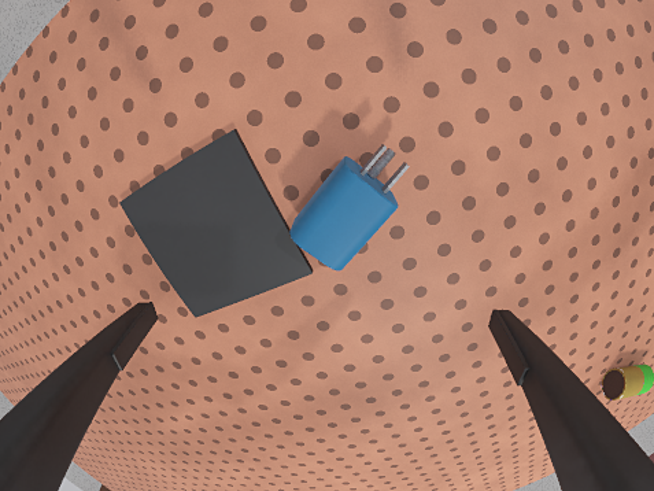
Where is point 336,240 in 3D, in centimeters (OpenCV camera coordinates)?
(0.4, -0.2, 14.4)

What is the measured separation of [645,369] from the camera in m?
0.211

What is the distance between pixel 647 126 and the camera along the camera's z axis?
133 millimetres

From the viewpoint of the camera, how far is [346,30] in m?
0.130

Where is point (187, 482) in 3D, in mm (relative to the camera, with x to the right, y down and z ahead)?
(-194, 326, 349)

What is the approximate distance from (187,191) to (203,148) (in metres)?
0.025

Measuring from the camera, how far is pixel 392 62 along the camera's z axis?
13.6 cm

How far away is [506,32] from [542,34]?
0.89 inches

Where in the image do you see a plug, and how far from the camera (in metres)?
[347,210], 0.138 metres

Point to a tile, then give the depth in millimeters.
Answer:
[215, 228], 173 millimeters

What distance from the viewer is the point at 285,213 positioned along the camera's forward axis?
6.77 inches

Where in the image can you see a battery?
(627, 381)

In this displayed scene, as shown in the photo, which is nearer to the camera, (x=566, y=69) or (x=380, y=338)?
(x=566, y=69)

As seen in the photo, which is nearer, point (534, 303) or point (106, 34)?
point (106, 34)

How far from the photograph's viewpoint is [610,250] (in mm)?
173

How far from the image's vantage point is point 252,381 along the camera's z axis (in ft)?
0.762

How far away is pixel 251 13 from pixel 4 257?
29.9 cm

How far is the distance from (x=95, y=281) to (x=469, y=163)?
257 millimetres

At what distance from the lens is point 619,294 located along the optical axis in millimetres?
189
